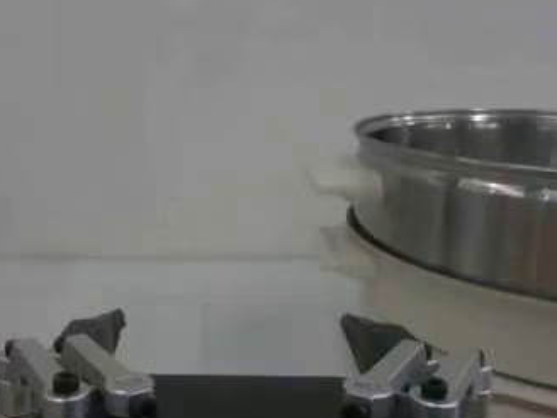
### Am I right that the spot at 34,9 is closer to the camera than the spot at 466,340, or not? Reply YES or NO.
NO

### Am I right that the spot at 58,62 is closer to the camera than the spot at 506,408, or not? Reply YES or NO.
NO

### Looking at this photo, what's the depth of the spot at 60,72? [centimetres] Just the number.
65.5

### Could you estimate how far the spot at 321,41 is from the camera? [centimetres] Just the number.
67.7

### If I'm looking through this camera, how far away is the spot at 362,303? [centimetres] Just the number.
64.2

### For the log: distance between the spot at 60,72 and the spot at 34,9? [centimetres] Just the number.
7.8

### I'm wondering how far the spot at 466,340 is from the spot at 506,408. [centimetres] Just the number.
4.4

### Work out how far the spot at 321,41 is from the spot at 362,303. [centimetres] Just the number.
31.1

